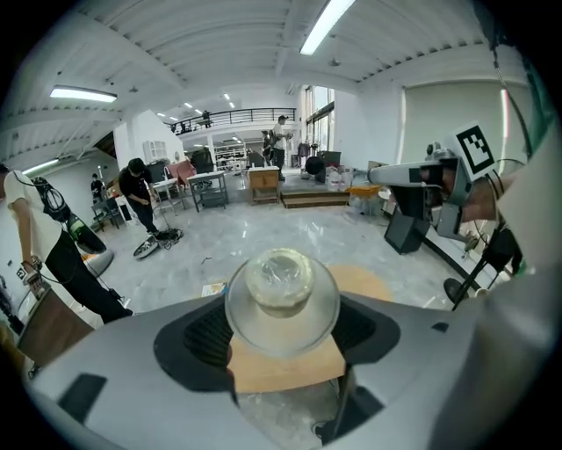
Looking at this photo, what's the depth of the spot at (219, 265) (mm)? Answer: around 1406 millimeters
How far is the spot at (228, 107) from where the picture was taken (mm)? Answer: around 6142 millimeters
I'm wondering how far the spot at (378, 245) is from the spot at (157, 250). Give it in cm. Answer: around 325.7 centimeters
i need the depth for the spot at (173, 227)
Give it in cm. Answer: around 225.7 centimeters
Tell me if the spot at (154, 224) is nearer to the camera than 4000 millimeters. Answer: yes
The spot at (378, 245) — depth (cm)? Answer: around 159.2 centimeters
